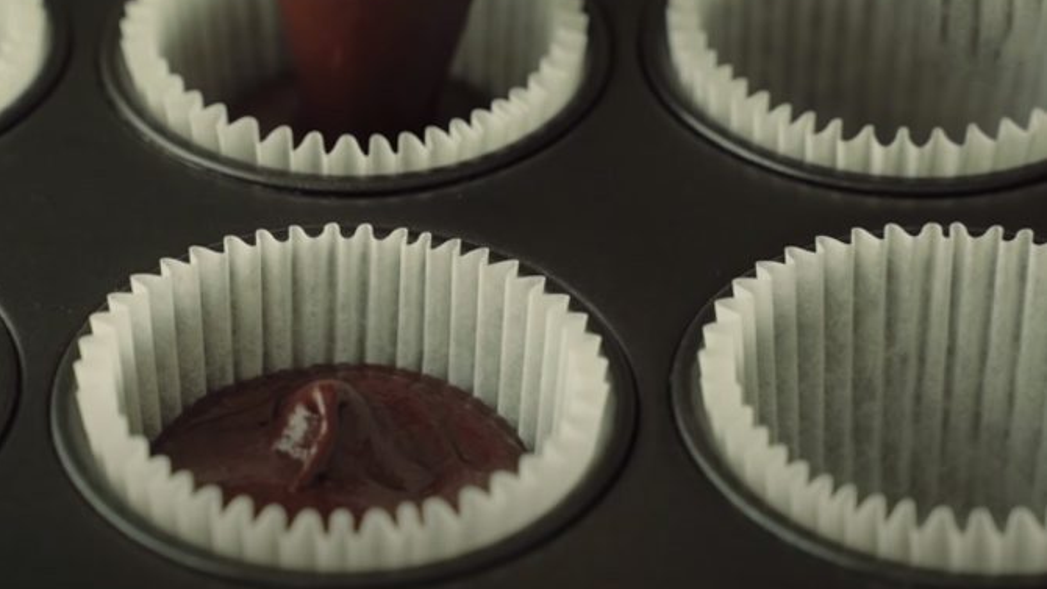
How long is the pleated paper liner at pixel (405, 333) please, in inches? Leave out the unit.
2.9
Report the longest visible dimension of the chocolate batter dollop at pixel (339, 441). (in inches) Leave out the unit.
1.8
